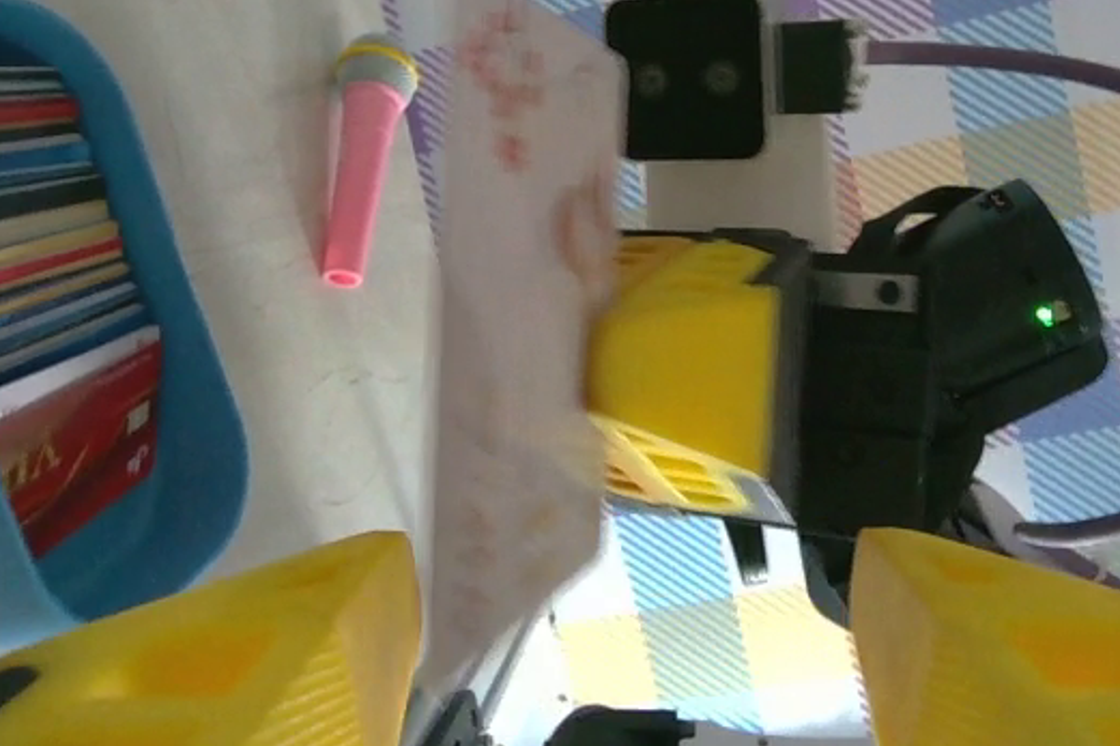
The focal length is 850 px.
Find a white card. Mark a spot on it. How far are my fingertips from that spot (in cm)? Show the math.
Where the fingertips would meet: pixel (633, 575), depth ~ 9.3 cm
White card: pixel (532, 158), depth ~ 11.5 cm
Forward = object depth - fingertip depth = 11.5 - 9.3 = 2.2 cm
Right of the fingertips ~ -1.4 cm
Down from the fingertips ~ -4.9 cm
Total distance = sqrt(forward**2 + right**2 + down**2) = sqrt(2.2**2 + (-1.4)**2 + (-4.9)**2) = 5.6 cm
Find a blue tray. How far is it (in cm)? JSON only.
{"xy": [158, 538], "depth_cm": 29.4}
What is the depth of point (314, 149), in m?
0.509
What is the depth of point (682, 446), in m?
0.137
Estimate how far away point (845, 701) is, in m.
0.735
